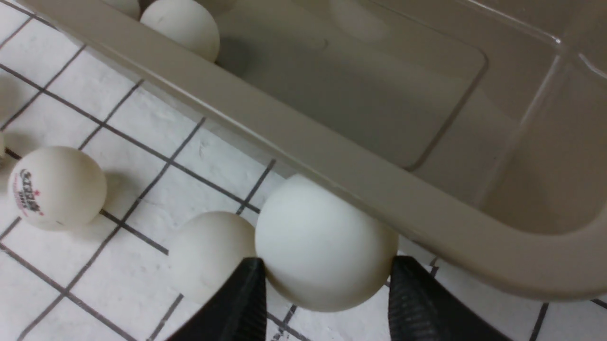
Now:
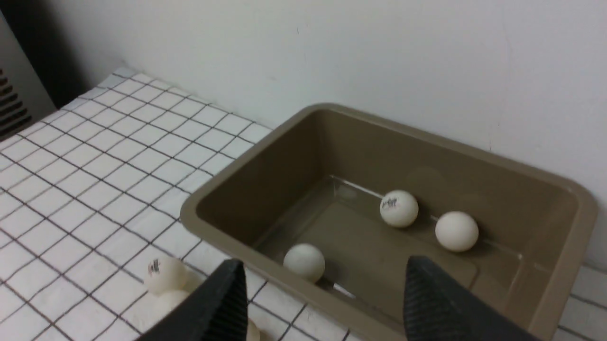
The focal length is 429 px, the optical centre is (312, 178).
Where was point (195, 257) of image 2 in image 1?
[12, 52]
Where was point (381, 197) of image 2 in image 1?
out of view
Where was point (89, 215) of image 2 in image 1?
out of view
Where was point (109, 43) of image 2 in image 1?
out of view
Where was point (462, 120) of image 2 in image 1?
out of view
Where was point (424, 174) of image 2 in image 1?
out of view
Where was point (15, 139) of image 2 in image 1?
out of view
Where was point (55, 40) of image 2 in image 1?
out of view
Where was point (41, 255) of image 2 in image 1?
out of view
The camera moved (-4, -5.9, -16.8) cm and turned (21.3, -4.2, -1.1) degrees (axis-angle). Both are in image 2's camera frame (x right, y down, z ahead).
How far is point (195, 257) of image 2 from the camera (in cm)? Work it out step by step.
In image 1: (12, 52)
Lens distortion: small
Corrected for the turn = (12, 52) rotated by (-21.3, 4.2, 1.1) degrees = (68, 212)
Shift in x = 68 − 195 = -127 px
Pixels from centre = 68 − 312 = -244 px
Depth = (focal length × move right − pixels from centre × move ahead) ÷ shift = (429 × (-4) − (-244) × (-16.8)) ÷ (-127) = (-1716 − 4099.2) ÷ (-127) = -5815.2 ÷ (-127) = 45.8 cm
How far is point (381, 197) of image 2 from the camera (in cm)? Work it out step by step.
In image 1: out of view, so can't triangulate
Depth by eye ≈ 50.0 cm
